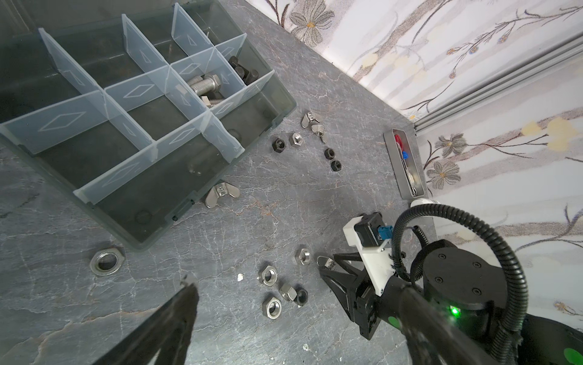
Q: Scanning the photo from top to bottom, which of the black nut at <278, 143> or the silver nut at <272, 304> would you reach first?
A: the black nut
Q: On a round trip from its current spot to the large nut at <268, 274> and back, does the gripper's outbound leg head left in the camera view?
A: yes
